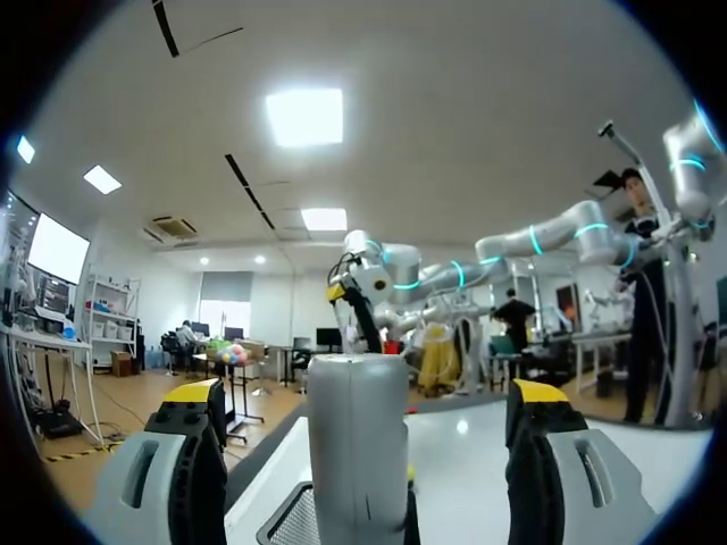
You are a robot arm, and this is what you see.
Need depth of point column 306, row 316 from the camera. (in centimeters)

Approximately 468.6 cm.

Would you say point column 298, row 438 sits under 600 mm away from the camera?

yes

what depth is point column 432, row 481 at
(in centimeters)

Somewhere near 23.1 cm.

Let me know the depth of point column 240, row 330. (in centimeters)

Approximately 446.9 cm.

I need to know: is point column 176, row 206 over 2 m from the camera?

yes

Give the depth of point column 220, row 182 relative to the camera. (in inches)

Around 88.2 in.

